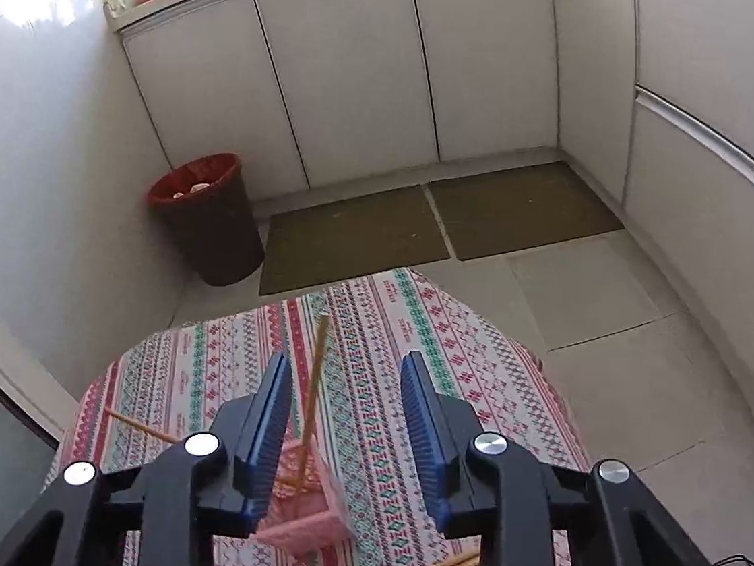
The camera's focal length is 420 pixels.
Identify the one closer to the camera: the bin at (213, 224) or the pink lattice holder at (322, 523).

the pink lattice holder

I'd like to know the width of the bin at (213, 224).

8.2 inches

